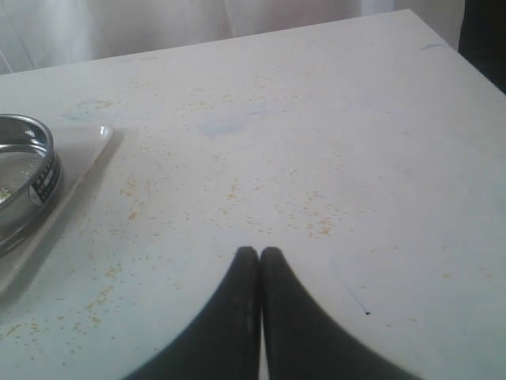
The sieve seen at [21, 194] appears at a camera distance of thirty-two centimetres.
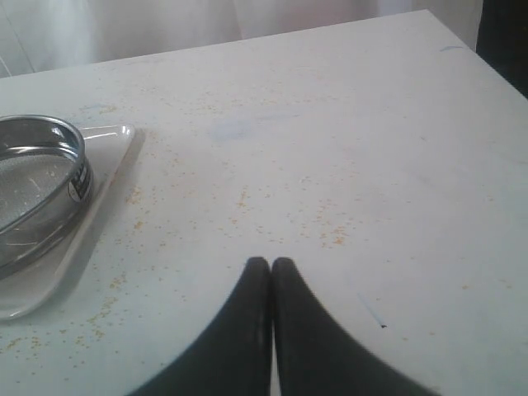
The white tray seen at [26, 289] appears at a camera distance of thirty-two centimetres.
